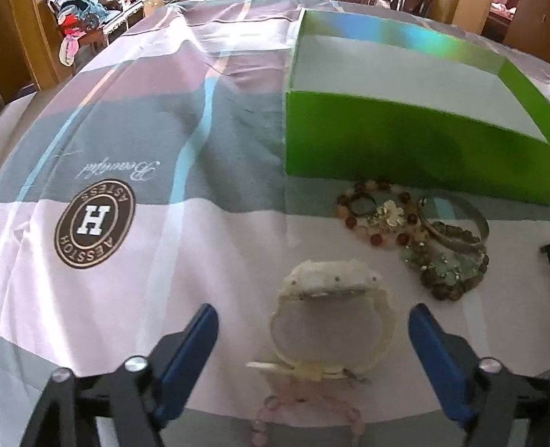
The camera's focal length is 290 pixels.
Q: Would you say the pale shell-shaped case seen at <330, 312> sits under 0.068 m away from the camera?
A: No
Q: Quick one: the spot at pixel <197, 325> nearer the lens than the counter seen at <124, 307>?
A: Yes
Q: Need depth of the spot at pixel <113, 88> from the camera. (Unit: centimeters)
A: Looks like 31.6 cm.
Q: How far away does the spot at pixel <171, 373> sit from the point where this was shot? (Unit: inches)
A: About 2.8 in from the camera.
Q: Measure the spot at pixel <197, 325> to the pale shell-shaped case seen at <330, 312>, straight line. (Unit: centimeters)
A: Roughly 8.8 cm.
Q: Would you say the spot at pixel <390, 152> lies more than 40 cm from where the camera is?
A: No
